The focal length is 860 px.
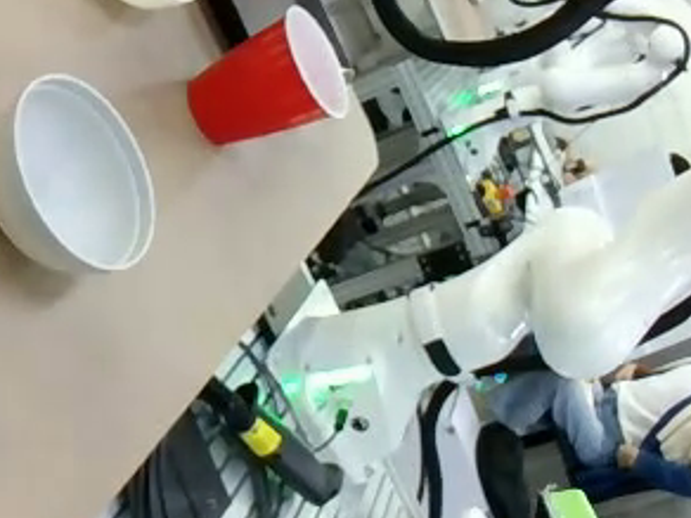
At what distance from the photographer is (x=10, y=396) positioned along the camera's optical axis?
0.402 meters

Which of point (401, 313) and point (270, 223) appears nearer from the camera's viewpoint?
point (270, 223)

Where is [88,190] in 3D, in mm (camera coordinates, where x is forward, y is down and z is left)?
(488, -40, 151)

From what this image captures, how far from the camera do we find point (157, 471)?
2.294ft

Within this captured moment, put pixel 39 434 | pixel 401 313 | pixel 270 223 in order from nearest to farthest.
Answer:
pixel 39 434 < pixel 270 223 < pixel 401 313

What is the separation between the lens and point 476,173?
2503 mm

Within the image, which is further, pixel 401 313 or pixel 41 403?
pixel 401 313

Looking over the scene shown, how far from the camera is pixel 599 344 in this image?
0.864m

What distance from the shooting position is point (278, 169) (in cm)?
81.2

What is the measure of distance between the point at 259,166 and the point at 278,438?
275 mm

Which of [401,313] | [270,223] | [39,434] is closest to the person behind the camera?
[39,434]

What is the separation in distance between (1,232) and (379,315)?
0.635 m

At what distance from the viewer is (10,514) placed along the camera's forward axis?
37.4 cm

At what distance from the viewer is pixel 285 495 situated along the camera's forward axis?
905 mm

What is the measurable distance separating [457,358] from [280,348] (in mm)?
208

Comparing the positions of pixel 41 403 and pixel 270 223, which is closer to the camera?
pixel 41 403

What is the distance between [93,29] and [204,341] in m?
0.237

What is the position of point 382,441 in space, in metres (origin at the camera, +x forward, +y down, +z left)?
(1.045, 0.225, -0.047)

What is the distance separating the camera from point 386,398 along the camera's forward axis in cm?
101.0

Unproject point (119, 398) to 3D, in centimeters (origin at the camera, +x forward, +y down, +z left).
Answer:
(48.1, 8.2, 13.0)

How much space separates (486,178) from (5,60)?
2206 millimetres

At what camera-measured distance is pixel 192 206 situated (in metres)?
0.639

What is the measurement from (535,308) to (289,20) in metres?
0.430
